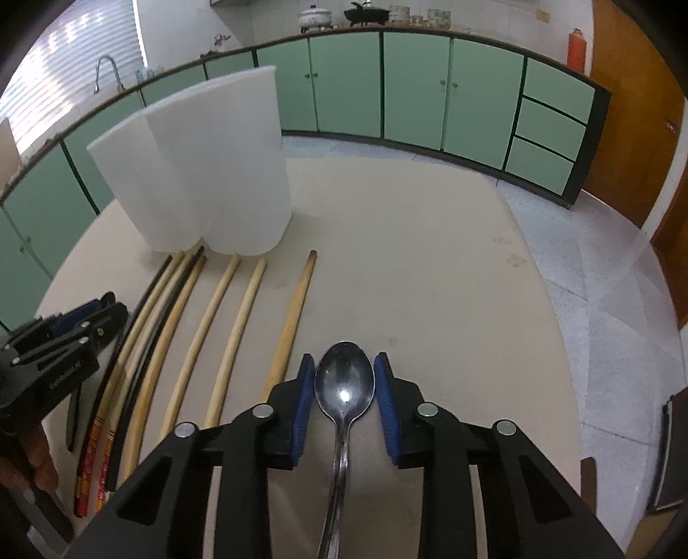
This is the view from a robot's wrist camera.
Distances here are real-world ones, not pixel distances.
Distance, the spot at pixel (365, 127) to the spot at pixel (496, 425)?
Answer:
approx. 168.6cm
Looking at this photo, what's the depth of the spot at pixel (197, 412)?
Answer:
approx. 11.4cm
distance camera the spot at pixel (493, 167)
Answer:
approx. 115.6cm
